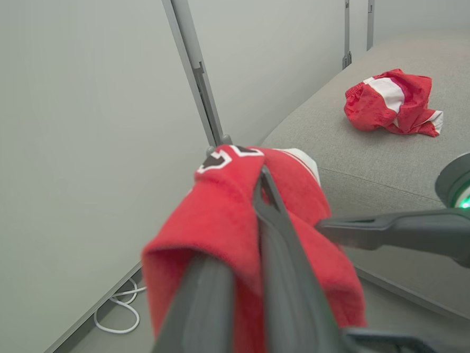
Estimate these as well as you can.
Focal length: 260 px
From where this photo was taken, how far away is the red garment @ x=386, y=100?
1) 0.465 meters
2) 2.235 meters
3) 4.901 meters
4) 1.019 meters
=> 1) 0.465 meters
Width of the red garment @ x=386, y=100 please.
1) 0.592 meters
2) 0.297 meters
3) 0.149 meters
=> 3) 0.149 meters
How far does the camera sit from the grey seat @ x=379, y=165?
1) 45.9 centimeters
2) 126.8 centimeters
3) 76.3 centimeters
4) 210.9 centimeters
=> 1) 45.9 centimeters
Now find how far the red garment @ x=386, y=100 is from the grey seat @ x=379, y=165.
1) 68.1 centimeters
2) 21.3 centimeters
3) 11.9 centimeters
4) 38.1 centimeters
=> 3) 11.9 centimeters
